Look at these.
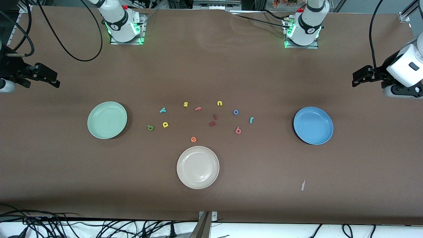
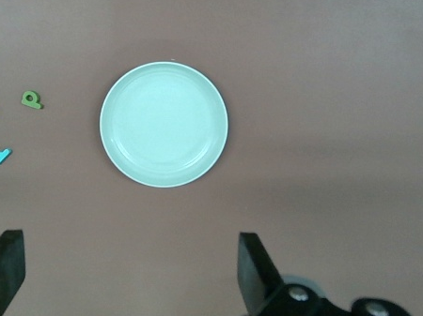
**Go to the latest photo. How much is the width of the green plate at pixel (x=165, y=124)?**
19.9 centimetres.

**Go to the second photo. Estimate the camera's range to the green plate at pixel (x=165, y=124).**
58.4 centimetres.

